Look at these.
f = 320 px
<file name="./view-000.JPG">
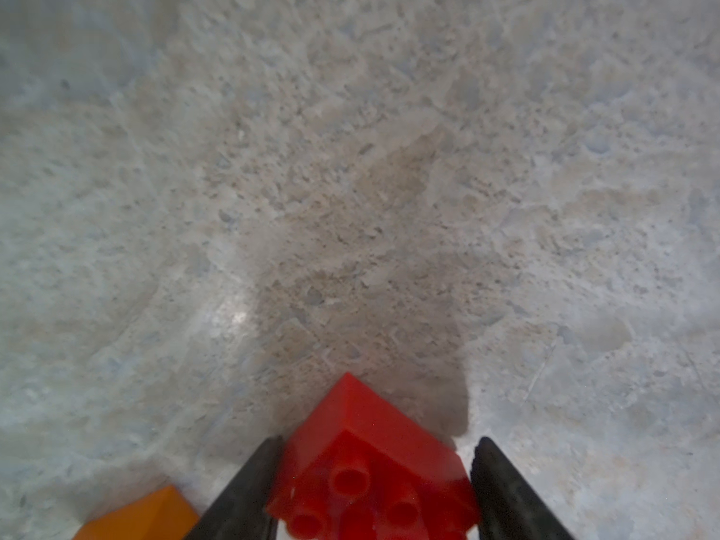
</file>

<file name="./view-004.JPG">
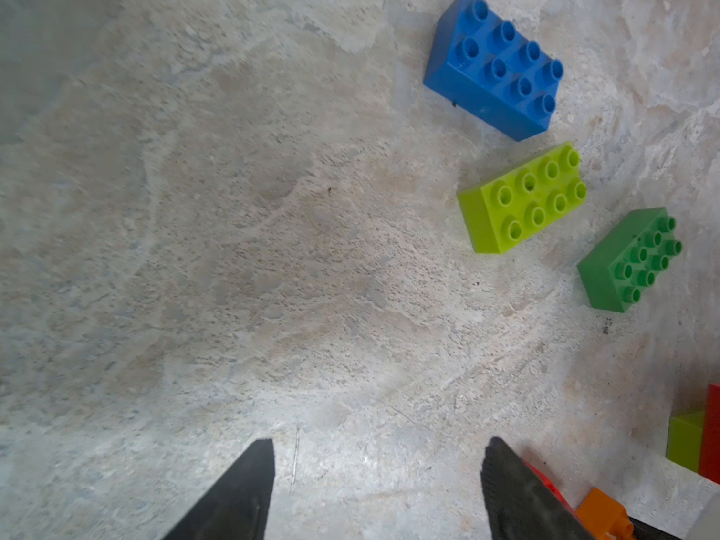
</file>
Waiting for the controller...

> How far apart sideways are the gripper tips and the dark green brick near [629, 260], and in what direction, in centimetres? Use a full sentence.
Measured left/right from the fingertips, the dark green brick near [629, 260] sits 14.5 cm right.
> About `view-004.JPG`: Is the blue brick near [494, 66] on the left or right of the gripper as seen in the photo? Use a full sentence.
To reach the blue brick near [494, 66], the hand has to go right.
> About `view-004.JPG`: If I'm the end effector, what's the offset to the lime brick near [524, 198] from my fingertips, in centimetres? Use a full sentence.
Your fingertips get to the lime brick near [524, 198] if you move the hand 6.8 cm right, 4.7 cm up and 8.6 cm forward.
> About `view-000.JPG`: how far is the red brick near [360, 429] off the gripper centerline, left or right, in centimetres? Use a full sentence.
To line the gripper up with the red brick near [360, 429], it needs to move 0.4 cm left.
